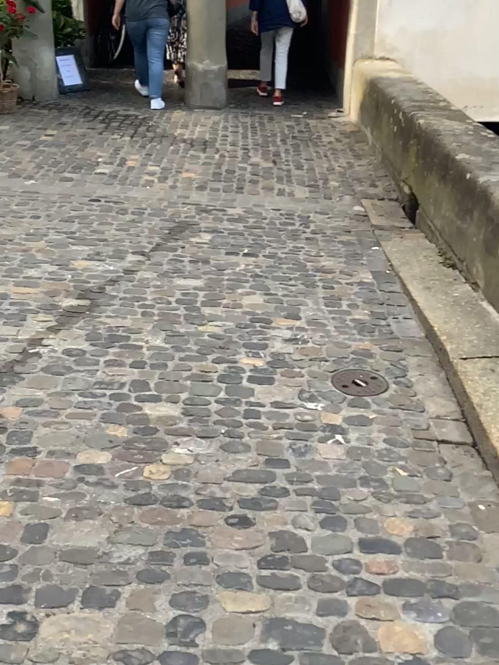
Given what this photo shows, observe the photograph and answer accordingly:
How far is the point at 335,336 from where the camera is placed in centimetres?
364

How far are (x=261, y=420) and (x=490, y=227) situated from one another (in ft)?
4.95

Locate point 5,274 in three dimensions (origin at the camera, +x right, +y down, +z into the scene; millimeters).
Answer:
(-1199, -290, 4094)

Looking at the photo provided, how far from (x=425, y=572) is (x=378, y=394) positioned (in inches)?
40.4

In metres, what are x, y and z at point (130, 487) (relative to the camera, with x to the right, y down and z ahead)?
(-0.36, 0.47, 2.52)

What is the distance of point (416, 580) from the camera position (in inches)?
86.8

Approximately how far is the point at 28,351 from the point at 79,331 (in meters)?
0.26

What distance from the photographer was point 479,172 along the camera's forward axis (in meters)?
4.08

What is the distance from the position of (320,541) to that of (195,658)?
0.56 metres

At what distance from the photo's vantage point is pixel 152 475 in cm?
259

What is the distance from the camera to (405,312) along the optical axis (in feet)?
12.9

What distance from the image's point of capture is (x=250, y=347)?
3.48m

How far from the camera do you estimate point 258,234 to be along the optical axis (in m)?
4.91

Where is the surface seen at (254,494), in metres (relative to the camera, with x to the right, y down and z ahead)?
(0.01, 0.50, 2.53)

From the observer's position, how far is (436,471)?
8.87ft

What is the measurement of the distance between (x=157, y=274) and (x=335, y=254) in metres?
1.08

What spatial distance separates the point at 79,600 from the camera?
6.80ft
